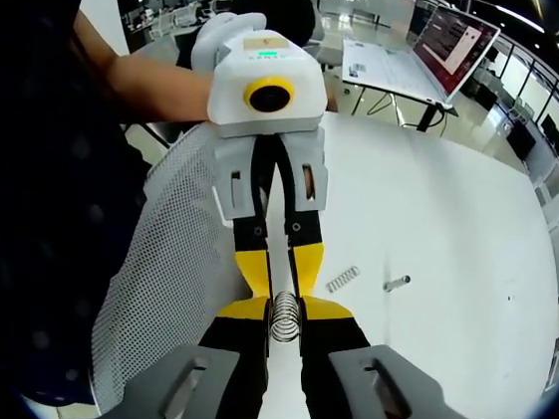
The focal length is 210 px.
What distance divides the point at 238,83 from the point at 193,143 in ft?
0.493

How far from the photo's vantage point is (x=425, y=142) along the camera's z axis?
1.542ft

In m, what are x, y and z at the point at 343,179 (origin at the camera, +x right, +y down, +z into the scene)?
(0.121, -0.057, 0.388)

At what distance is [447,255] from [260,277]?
0.379 m

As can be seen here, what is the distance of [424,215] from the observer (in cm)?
35.0

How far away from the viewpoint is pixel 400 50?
480 mm

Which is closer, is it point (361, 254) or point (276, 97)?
point (276, 97)

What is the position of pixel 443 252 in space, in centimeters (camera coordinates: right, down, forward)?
(31.4, 8.3, 30.9)

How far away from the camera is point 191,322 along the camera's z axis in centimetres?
21.9

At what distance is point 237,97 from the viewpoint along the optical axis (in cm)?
10.5

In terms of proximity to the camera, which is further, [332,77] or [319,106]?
[332,77]

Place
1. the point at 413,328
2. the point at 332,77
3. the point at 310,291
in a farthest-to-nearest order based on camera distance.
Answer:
1. the point at 332,77
2. the point at 413,328
3. the point at 310,291

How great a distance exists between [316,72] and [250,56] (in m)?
0.036

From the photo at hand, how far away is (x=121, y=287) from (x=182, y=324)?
0.306 ft

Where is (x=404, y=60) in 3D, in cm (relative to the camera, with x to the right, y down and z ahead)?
(37.0, -44.0, 42.7)

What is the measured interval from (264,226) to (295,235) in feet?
0.071

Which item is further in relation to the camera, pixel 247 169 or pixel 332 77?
pixel 332 77

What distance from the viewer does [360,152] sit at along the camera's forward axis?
42.8 cm

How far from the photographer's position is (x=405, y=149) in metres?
0.445

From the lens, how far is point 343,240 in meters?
0.325

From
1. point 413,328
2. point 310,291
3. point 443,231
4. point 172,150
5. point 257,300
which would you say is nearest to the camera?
point 257,300

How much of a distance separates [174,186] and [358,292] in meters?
0.282

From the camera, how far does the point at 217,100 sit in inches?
4.22
